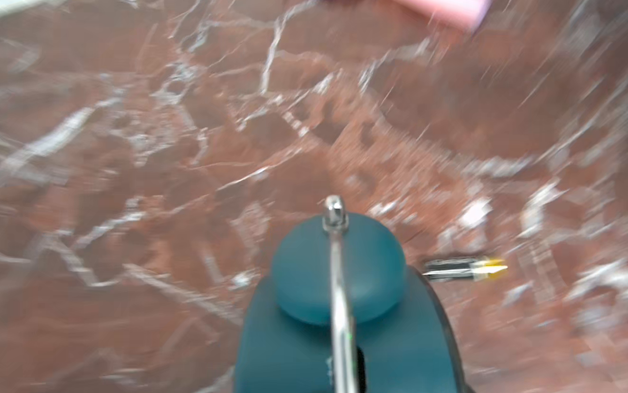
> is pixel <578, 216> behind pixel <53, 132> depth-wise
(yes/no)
No.
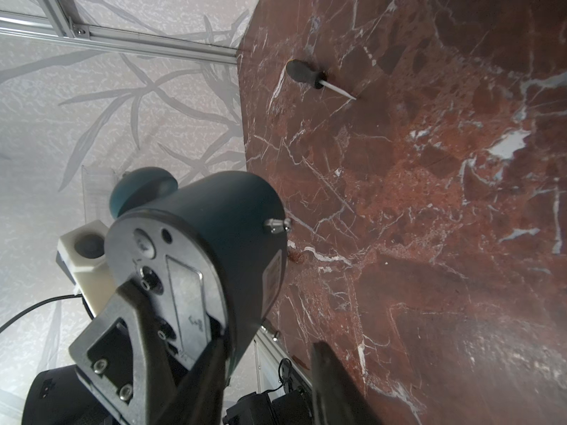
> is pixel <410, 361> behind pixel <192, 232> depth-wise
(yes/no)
Yes.
